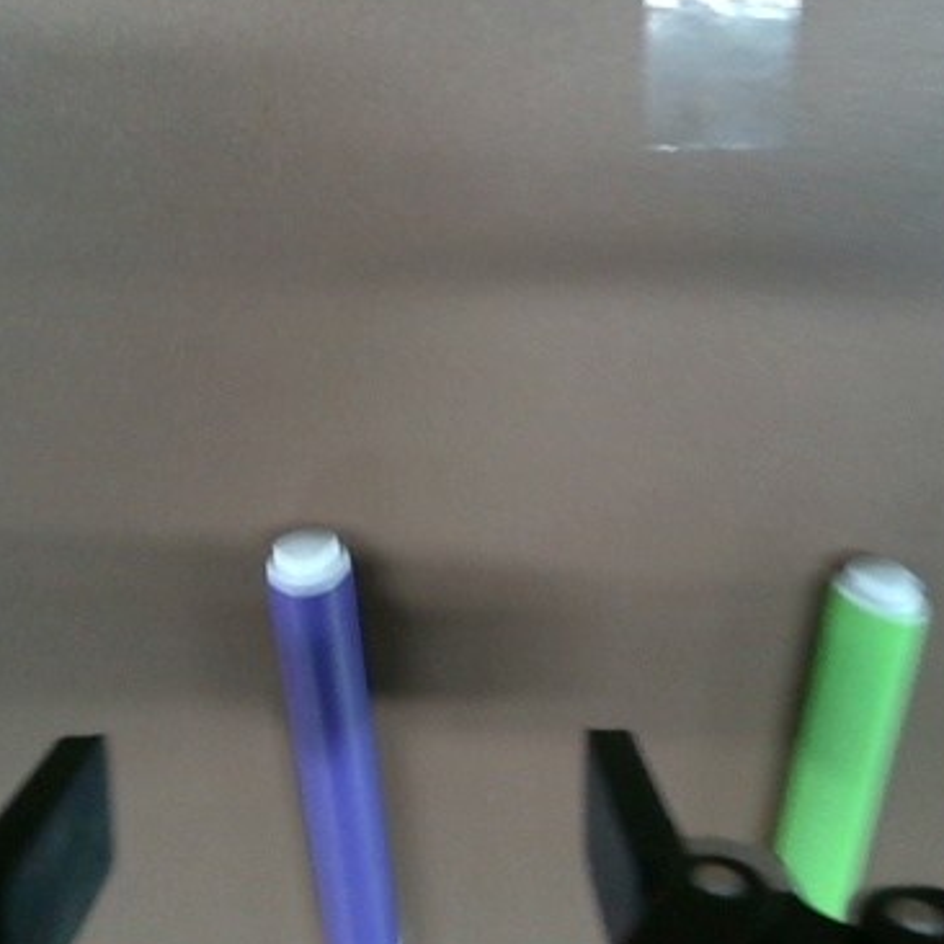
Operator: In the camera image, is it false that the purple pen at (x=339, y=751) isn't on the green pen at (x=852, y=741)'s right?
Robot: no
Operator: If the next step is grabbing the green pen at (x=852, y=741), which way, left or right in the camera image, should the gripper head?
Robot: right
